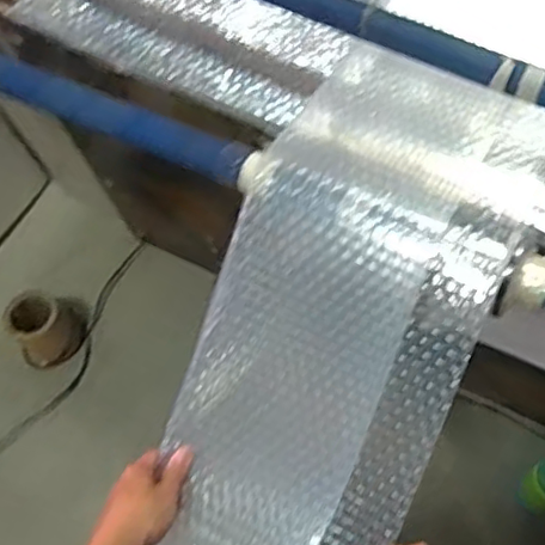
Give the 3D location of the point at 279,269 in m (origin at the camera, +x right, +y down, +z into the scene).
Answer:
(0.009, -0.003, 0.606)

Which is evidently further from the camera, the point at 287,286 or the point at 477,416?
the point at 477,416

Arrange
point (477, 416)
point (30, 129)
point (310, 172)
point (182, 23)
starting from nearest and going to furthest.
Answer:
point (310, 172)
point (182, 23)
point (477, 416)
point (30, 129)

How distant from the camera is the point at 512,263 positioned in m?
0.519

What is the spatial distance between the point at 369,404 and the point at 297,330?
89 mm

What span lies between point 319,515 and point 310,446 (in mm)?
59

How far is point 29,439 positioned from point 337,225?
1070mm

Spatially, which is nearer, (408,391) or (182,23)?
(408,391)

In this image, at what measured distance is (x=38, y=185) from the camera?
1598 millimetres

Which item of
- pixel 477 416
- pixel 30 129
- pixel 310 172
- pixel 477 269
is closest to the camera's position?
pixel 477 269

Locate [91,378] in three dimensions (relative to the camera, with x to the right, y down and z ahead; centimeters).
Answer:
(-34.0, 20.5, 146.5)

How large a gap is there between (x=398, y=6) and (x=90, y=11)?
0.361 m

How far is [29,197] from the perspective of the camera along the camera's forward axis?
5.249 feet

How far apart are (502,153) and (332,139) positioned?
0.555 ft

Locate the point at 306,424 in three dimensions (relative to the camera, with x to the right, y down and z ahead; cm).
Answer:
(3.4, 13.3, 62.2)

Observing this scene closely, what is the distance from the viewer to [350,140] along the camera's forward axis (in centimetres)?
62.0

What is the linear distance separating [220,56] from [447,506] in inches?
36.57

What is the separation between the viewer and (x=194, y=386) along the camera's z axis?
658 mm

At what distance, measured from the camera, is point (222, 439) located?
65.8 centimetres

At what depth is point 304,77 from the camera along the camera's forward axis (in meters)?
0.772

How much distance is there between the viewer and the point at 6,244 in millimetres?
1611

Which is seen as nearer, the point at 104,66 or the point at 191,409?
the point at 191,409

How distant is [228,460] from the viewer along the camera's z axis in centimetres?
65.9
